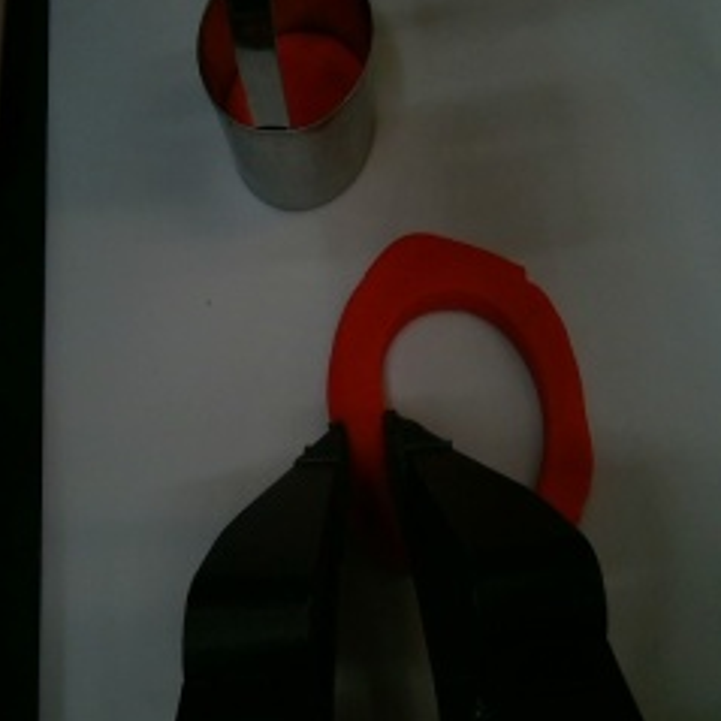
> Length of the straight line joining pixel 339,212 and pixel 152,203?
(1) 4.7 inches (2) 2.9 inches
2
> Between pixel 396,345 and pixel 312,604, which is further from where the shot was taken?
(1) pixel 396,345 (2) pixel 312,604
1
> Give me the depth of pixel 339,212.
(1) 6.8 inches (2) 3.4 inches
1
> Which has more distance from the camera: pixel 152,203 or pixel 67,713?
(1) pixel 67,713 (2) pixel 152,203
2
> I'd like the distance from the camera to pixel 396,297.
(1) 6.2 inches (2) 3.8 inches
1
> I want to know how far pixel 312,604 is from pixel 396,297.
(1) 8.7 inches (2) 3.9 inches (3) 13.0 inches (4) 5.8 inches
2
